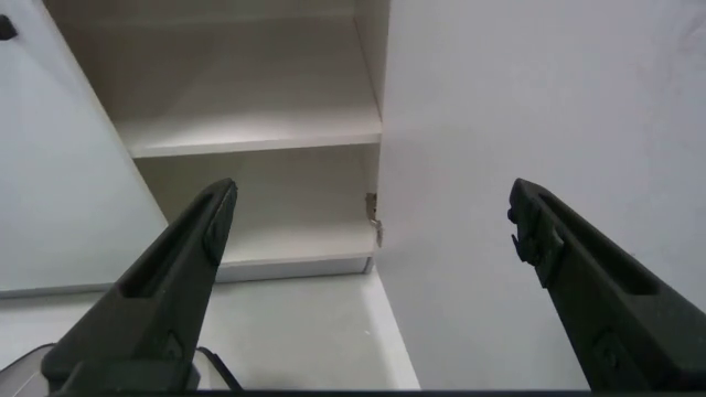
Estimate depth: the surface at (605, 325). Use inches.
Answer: 3.0
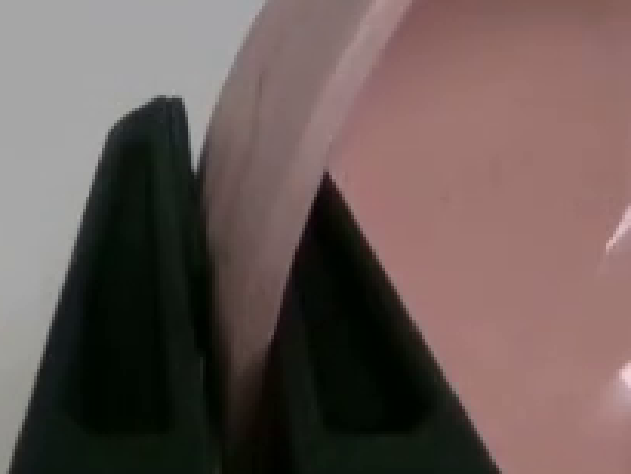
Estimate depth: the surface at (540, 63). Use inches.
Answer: 5.9
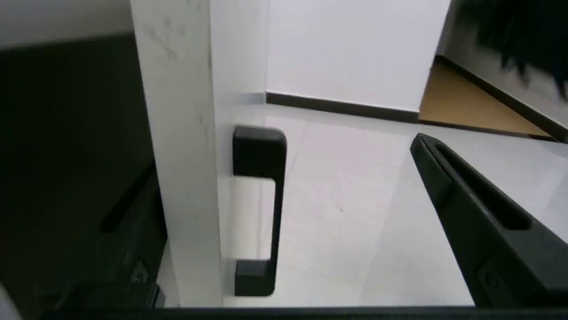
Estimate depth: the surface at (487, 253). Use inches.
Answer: 3.2
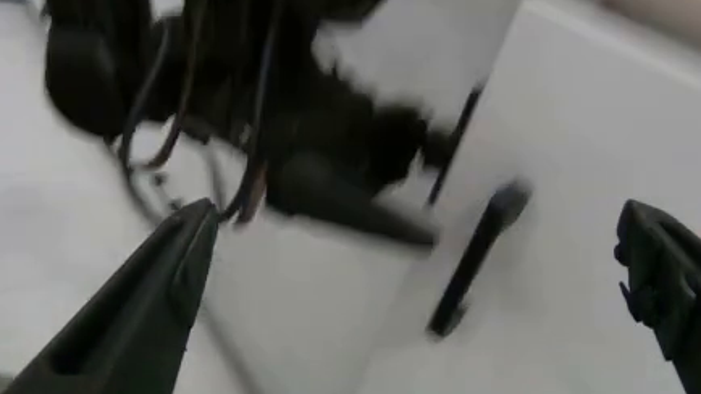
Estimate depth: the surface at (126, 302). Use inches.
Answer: 3.4
